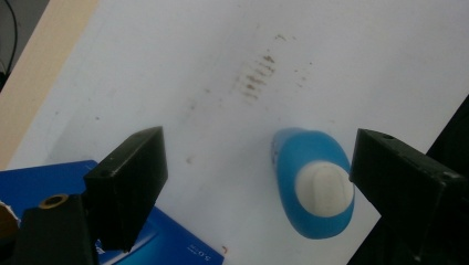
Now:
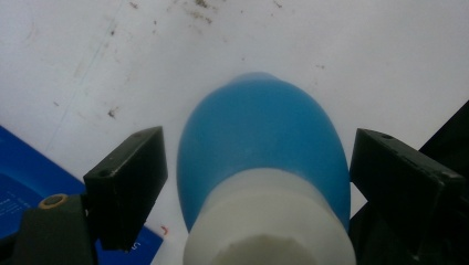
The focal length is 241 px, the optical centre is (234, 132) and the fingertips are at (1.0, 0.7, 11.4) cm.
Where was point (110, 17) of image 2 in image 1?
[191, 98]
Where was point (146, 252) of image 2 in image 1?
[214, 264]
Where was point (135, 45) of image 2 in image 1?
[207, 115]
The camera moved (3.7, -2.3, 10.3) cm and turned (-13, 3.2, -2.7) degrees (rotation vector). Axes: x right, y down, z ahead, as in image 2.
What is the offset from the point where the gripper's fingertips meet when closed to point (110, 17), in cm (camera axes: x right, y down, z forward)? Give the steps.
In image 1: (191, 98)
Lens distortion: small
Without the rotation = (191, 98) rotated by (13, -3.2, 2.7) degrees = (177, 36)
Shift in x = 177 − 110 = 67 px
Pixels from centre = 177 − 234 = -57 px
Depth = (focal length × move right − pixels from centre × move ahead) / shift = (241 × 3.7 − (-57) × 10.3) / 67 = (891.7 − (-587.1)) / 67 = 1478.8 / 67 = 22.1 cm
Right of the camera ≈ -11.6 cm
Down from the camera ≈ -10.8 cm
Offset = (right, down, depth) − fingertips = (-11.6, -10.8, 22.1) − (1.0, 0.7, 11.4) = (-12.6, -11.5, 10.7) cm
Would the fingertips close on that exact spot? no
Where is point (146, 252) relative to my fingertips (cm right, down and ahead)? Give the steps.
In image 1: (214, 264)
Lens distortion: small
Without the rotation = (214, 264) rotated by (13, -3.2, 2.7) degrees = (198, 199)
Shift in y = 199 − 252 = -53 px
Pixels from centre = 199 − 132 = 67 px
Depth = (focal length × move down − pixels from centre × move ahead) / shift = (241 × (-2.3) − 67 × 10.3) / (-53) = (-554.3 − 690.1) / (-53) = -1244.4 / (-53) = 23.5 cm
Right of the camera = (x − centre x) × depth / focal length = (146 − 234) × 23.5 / 241 = -8.6 cm
Down from the camera = (y − centre y) × depth / focal length = (252 − 132) × 23.5 / 241 = 11.7 cm
Offset = (right, down, depth) − fingertips = (-8.6, 11.7, 23.5) − (1.0, 0.7, 11.4) = (-9.6, 11.0, 12.1) cm
Would the fingertips close on that exact spot? no
